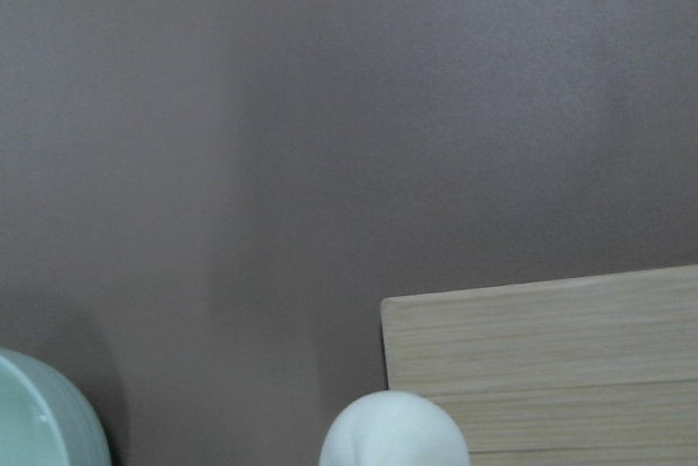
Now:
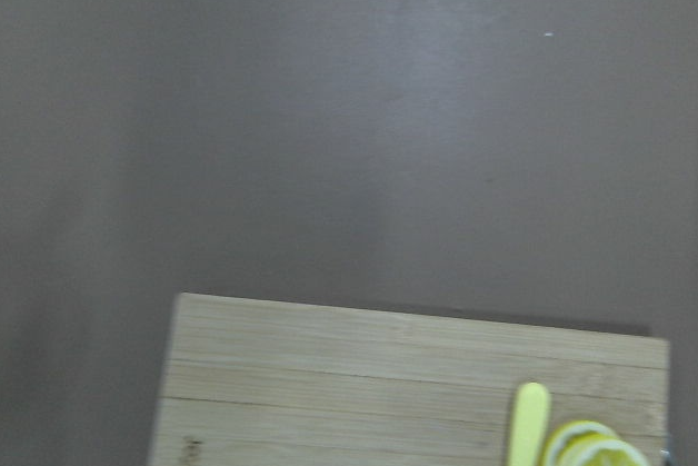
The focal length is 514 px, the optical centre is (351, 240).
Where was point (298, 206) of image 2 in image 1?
[516, 137]
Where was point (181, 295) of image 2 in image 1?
[383, 302]
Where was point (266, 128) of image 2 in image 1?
[440, 44]
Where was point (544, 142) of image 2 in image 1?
out of view
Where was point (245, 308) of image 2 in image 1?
[478, 302]
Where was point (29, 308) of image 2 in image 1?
[199, 357]
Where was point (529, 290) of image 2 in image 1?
out of view
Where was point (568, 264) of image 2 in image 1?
out of view
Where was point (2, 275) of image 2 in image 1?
[162, 321]
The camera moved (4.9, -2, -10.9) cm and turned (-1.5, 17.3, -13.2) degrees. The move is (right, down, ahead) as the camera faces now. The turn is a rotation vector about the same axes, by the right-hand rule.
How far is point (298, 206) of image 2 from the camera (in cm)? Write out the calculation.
In image 1: (516, 137)
Lens distortion: small
Without the rotation = (516, 137) rotated by (1.5, -17.3, 13.2) degrees = (377, 150)
Parallax in x = 377 − 298 = 79 px
Pixels from centre = 377 − 351 = 26 px
Depth = (focal length × move right − pixels from centre × move ahead) / parallax = (514 × 4.9 − 26 × (-10.9)) / 79 = (2518.6 − (-283.4)) / 79 = 2802 / 79 = 35.5 cm
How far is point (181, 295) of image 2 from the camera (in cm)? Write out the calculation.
In image 1: (383, 302)
Lens distortion: small
Without the rotation = (383, 302) rotated by (1.5, -17.3, 13.2) degrees = (213, 278)
Parallax in x = 213 − 181 = 32 px
Pixels from centre = 213 − 351 = -138 px
Depth = (focal length × move right − pixels from centre × move ahead) / parallax = (514 × 4.9 − (-138) × (-10.9)) / 32 = (2518.6 − 1504.2) / 32 = 1014.4 / 32 = 31.7 cm
